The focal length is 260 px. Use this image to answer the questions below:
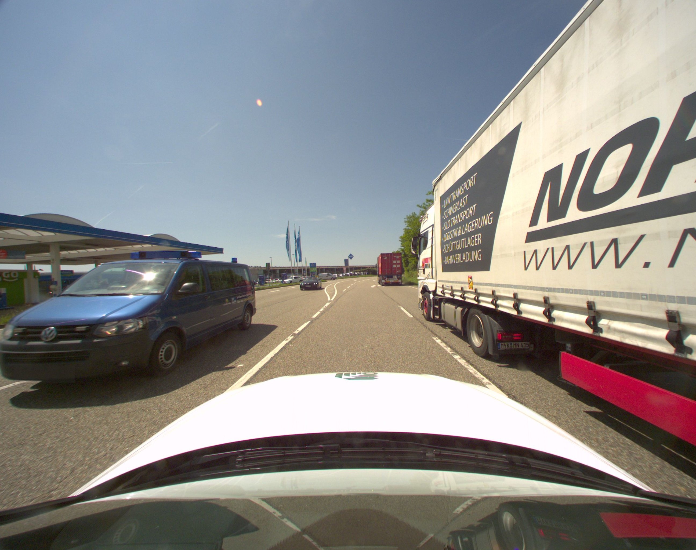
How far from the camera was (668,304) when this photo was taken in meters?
1.77

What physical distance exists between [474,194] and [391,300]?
436 inches

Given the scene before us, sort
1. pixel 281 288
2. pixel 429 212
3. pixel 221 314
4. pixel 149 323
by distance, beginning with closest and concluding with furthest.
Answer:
pixel 149 323 → pixel 221 314 → pixel 429 212 → pixel 281 288

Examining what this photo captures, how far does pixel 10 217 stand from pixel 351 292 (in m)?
21.1

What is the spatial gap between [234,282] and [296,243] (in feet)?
123

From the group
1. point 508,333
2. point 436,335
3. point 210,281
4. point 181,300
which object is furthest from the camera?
point 436,335

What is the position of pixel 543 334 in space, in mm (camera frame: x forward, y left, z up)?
(3657, -2681, -844)

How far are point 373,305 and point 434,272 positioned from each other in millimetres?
5611

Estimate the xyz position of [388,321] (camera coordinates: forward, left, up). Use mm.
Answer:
(8314, -1131, -1524)

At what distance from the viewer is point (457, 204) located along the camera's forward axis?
5398 mm

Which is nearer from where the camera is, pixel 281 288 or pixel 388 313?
pixel 388 313

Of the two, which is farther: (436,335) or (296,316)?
(296,316)

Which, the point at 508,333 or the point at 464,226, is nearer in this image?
the point at 508,333

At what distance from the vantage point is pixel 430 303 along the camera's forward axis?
25.7ft

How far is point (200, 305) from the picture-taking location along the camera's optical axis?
5133 mm

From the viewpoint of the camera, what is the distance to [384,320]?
8531 millimetres

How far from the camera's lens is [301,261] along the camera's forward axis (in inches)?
1822

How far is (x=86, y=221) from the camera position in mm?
18196

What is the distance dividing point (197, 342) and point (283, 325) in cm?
301

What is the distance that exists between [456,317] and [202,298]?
529 cm

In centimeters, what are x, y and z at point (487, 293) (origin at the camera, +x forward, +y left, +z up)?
(418, -216, -31)

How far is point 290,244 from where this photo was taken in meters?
41.3

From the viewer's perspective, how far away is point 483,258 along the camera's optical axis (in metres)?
4.23
